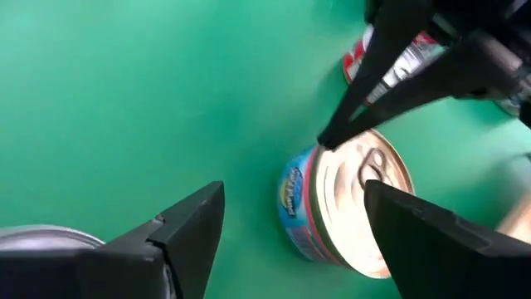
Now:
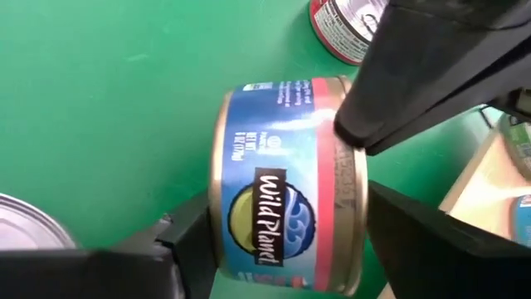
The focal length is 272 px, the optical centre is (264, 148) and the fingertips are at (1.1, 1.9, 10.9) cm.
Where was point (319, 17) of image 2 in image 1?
[351, 71]
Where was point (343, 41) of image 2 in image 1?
[375, 92]
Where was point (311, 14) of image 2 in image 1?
[344, 69]
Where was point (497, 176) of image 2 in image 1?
out of view
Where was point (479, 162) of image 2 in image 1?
[524, 209]
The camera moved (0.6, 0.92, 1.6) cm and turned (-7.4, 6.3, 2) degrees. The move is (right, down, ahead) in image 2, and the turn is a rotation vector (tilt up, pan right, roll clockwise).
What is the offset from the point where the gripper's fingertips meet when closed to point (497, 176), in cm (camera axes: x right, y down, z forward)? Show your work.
In image 1: out of view, so can't triangulate
Depth by eye ~ 23.2 cm
Right of the camera ~ 20.2 cm
Down from the camera ~ 2.4 cm
From the fingertips = (right, down, depth) - fingertips = (20.2, 2.4, 23.2) - (1.1, 1.9, 10.9) = (19.1, 0.5, 12.3) cm
Between the fingers? no
